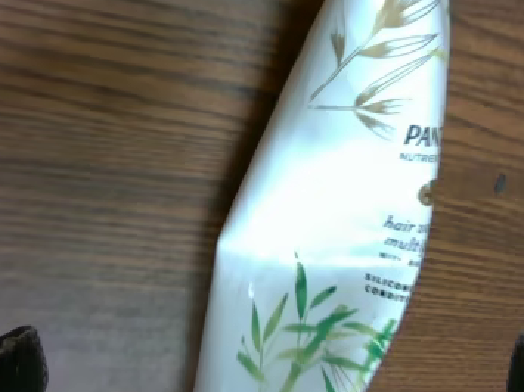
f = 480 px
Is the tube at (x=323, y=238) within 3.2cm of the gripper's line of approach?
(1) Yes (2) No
(1)
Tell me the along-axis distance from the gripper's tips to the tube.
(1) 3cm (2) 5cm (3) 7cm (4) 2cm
(2)
